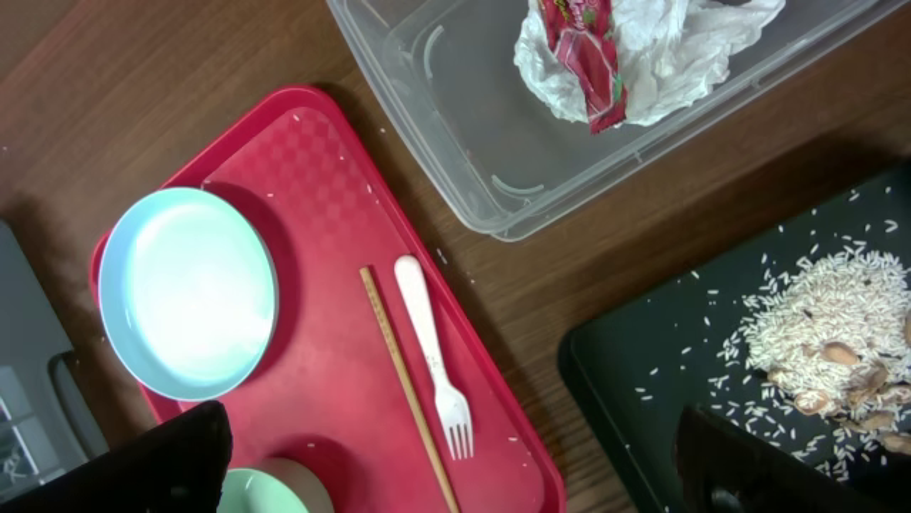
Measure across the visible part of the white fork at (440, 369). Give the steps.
Actual span ≈ 16.5 cm
Edges: (405, 255), (467, 457)
Apparent span = √((467 − 405)² + (457 − 255)²) = 211 px
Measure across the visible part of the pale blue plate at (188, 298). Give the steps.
Actual span ≈ 18.5 cm
Edges: (187, 188), (187, 399)
Apparent span = 399 − 188 = 211 px
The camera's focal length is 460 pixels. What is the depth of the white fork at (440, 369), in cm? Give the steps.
Distance = focal length × actual span / apparent span = 460 × 16.5 / 211 = 36.0 cm
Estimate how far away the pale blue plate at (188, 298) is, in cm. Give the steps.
Distance = focal length × actual span / apparent span = 460 × 18.5 / 211 = 40.3 cm
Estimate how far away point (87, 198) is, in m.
0.447
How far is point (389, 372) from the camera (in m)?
0.374
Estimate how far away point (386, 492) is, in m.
0.379
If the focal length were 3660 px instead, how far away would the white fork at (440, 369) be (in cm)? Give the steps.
Distance = focal length × actual span / apparent span = 3660 × 16.5 / 211 = 286.2 cm
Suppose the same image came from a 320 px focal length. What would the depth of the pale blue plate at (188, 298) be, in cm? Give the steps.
Distance = focal length × actual span / apparent span = 320 × 18.5 / 211 = 28.1 cm
